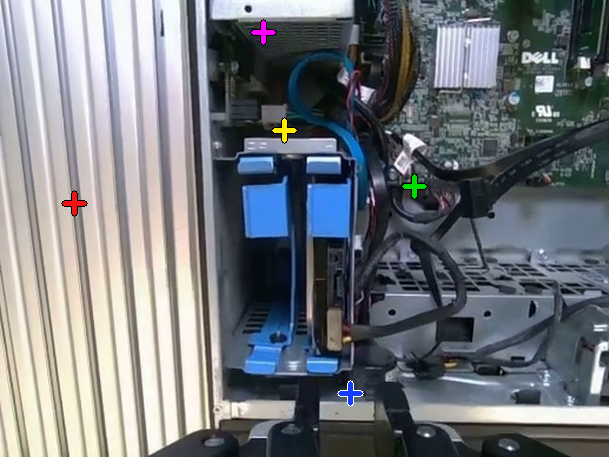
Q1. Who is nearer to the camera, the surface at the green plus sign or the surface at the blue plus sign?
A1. the surface at the blue plus sign

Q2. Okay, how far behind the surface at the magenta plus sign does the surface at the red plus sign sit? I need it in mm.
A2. 167 millimeters

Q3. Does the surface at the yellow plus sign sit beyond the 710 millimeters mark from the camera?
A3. no

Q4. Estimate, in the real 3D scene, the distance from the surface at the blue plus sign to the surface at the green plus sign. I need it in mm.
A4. 178 millimeters

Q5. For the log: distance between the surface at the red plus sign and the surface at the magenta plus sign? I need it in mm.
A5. 251 millimeters

